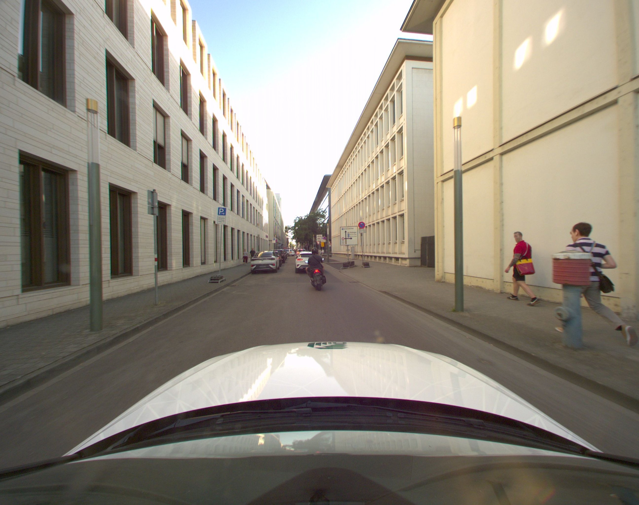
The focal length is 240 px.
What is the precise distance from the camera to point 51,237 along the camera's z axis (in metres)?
6.24

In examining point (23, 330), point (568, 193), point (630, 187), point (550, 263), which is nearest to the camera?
point (550, 263)

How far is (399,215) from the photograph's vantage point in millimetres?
18728

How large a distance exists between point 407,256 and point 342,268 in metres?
4.84

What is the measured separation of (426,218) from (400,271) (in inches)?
190

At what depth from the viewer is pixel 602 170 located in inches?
189

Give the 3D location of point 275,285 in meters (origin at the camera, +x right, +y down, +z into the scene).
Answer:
(-2.23, 1.58, 11.04)

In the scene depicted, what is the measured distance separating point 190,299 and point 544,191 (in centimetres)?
1034

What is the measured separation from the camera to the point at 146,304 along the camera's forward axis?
699 centimetres

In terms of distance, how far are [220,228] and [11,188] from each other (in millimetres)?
13677

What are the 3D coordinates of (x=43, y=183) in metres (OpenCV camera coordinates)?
(-6.72, -1.59, 5.74)

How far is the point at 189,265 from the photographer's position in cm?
1349

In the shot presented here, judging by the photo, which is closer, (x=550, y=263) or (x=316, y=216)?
(x=550, y=263)

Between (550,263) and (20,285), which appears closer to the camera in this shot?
(550,263)

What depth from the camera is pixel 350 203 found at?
3542cm

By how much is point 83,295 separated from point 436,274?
11.9 m

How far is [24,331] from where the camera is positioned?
461 centimetres

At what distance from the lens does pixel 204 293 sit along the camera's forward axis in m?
8.80

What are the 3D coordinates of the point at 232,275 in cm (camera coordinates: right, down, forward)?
(-576, 151, 1498)

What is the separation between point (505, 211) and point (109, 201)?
12078 mm

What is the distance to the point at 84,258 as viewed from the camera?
6.54m

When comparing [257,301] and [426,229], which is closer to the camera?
[257,301]

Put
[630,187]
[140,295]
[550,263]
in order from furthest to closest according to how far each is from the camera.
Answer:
1. [140,295]
2. [630,187]
3. [550,263]
